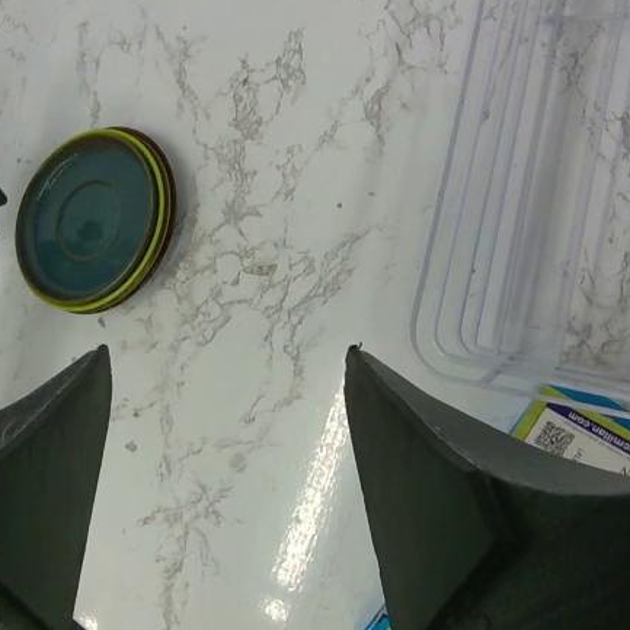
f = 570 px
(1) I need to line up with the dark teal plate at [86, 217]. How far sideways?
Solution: Left: 11.8 centimetres.
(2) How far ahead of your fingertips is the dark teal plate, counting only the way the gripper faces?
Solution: 26.4 centimetres.
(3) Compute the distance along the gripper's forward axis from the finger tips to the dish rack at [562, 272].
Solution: 12.8 centimetres.
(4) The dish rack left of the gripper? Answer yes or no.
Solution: No.
